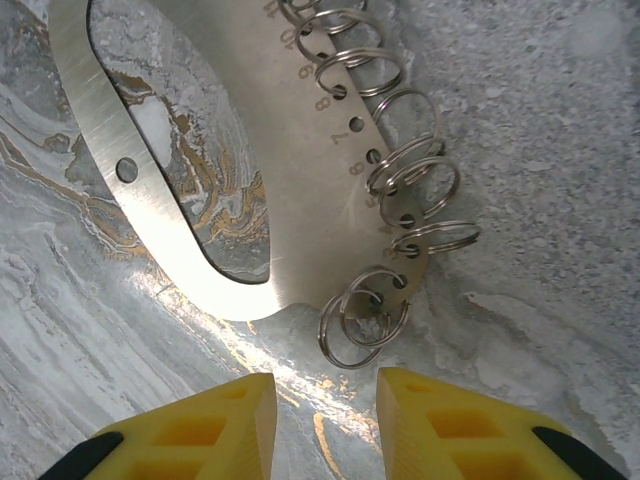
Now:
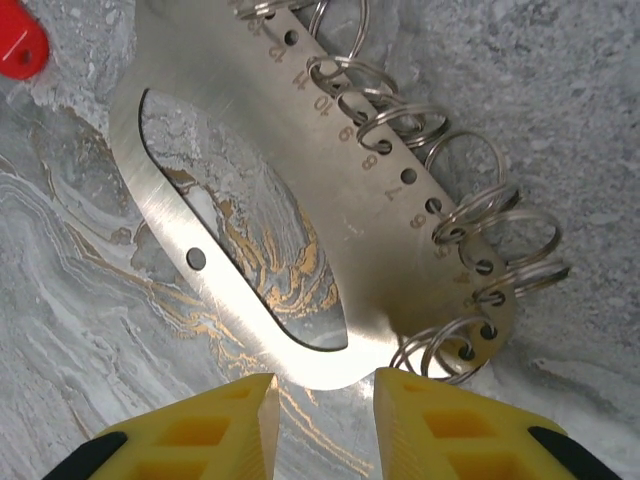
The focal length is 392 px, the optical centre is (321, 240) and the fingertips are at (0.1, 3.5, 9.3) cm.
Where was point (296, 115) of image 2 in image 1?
[260, 42]
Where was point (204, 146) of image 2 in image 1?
[166, 55]
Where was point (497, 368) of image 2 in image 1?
[432, 300]
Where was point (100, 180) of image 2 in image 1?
[38, 78]
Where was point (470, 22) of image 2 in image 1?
out of view
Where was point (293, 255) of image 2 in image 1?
[249, 178]
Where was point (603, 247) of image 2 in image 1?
[535, 192]
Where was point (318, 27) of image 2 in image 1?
out of view
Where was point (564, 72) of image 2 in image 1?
[521, 28]
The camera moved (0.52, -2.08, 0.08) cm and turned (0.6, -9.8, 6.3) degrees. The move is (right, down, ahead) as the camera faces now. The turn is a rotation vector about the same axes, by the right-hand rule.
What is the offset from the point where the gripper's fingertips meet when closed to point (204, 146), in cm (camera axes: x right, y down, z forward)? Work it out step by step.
In image 1: (166, 55)
Lens distortion: small
Without the rotation = (166, 55) rotated by (-0.6, 9.8, -6.3) degrees = (222, 83)
Shift in y = 83 - 146 = -63 px
Pixels from centre = 83 - 240 = -157 px
Depth = (focal length × move down - pixels from centre × move ahead) / shift = (392 × (-2.08) - (-157) × 0.08) / (-63) = (-815.36 - (-12.56)) / (-63) = -802.8 / (-63) = 12.7 cm
Right of the camera = (x - centre x) × depth / focal length = (204 - 321) × 12.7 / 392 = -3.8 cm
Down from the camera = (y - centre y) × depth / focal length = (146 - 240) × 12.7 / 392 = -3.0 cm
Offset = (right, down, depth) - fingertips = (-3.8, -3.0, 12.7) - (0.1, 3.5, 9.3) = (-3.9, -6.5, 3.4) cm
Would the fingertips close on that exact spot? no
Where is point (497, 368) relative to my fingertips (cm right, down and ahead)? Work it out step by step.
In image 1: (432, 300)
Lens distortion: small
Without the rotation = (432, 300) rotated by (-0.6, 9.8, -6.3) degrees = (516, 291)
Shift in y = 291 - 368 = -77 px
Pixels from centre = 291 - 240 = 51 px
Depth = (focal length × move down - pixels from centre × move ahead) / shift = (392 × (-2.08) - 51 × 0.08) / (-77) = (-815.36 - 4.08) / (-77) = -819.44 / (-77) = 10.6 cm
Right of the camera = (x - centre x) × depth / focal length = (497 - 321) × 10.6 / 392 = 4.8 cm
Down from the camera = (y - centre y) × depth / focal length = (368 - 240) × 10.6 / 392 = 3.5 cm
Offset = (right, down, depth) - fingertips = (4.8, 3.5, 10.6) - (0.1, 3.5, 9.3) = (4.7, 0.0, 1.3) cm
Would the fingertips close on that exact spot? maybe
